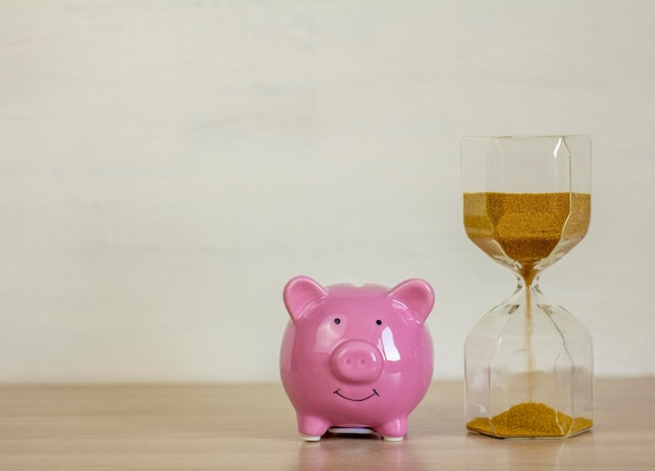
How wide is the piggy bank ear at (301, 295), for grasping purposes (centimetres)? 2.3 centimetres
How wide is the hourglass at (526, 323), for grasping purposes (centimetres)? 6.3 centimetres
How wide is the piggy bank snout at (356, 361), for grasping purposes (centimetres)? 3.0 centimetres
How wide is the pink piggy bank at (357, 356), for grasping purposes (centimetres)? 8.8 centimetres
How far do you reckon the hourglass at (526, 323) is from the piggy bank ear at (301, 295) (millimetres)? 139 millimetres
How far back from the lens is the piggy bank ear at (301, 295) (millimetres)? 920 millimetres
